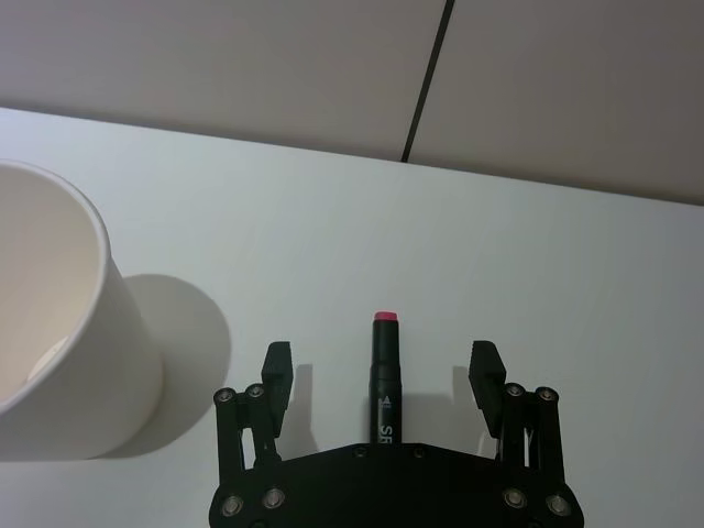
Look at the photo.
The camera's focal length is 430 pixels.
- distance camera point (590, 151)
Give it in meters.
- approx. 0.29 m
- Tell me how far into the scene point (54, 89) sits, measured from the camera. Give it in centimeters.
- approx. 28 cm
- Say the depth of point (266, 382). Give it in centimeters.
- approx. 16 cm
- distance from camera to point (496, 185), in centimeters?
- approx. 31 cm
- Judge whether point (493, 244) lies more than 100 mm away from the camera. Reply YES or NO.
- YES
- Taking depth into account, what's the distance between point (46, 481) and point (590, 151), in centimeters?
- approx. 35 cm
